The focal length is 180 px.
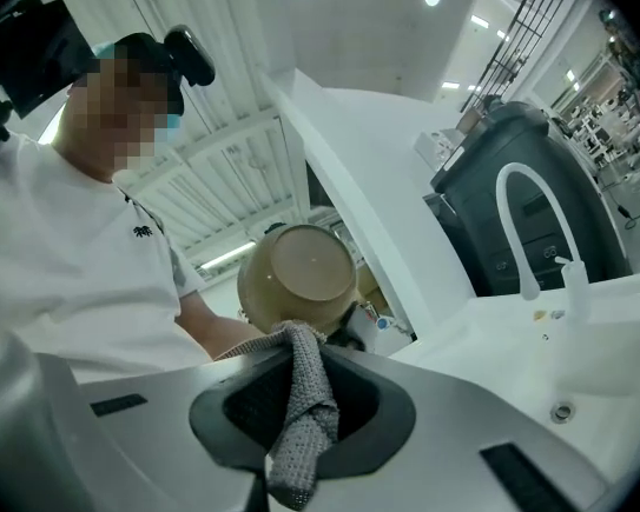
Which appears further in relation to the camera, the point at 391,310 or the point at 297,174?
the point at 297,174

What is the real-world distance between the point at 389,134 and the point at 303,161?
113.3 centimetres

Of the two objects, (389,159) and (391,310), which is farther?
(391,310)

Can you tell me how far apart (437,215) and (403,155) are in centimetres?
130.7

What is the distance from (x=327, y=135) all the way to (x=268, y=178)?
1.759 m

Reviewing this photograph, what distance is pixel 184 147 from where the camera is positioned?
4.293 ft

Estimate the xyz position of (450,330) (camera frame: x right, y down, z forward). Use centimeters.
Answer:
(46.2, 25.5, 52.9)

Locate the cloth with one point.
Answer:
(303,416)

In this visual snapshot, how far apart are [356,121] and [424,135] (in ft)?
5.011

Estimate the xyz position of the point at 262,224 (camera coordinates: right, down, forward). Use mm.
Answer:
(-980, -549, 2933)

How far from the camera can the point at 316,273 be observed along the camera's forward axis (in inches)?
5.29

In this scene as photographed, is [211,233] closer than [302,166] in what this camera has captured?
No

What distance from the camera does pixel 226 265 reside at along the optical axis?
10.813ft

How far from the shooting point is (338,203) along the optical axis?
5.702 ft

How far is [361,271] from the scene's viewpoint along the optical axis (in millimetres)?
1799

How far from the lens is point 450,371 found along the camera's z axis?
383 millimetres

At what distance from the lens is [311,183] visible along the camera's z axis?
2.545 m

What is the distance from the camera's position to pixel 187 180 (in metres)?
1.619
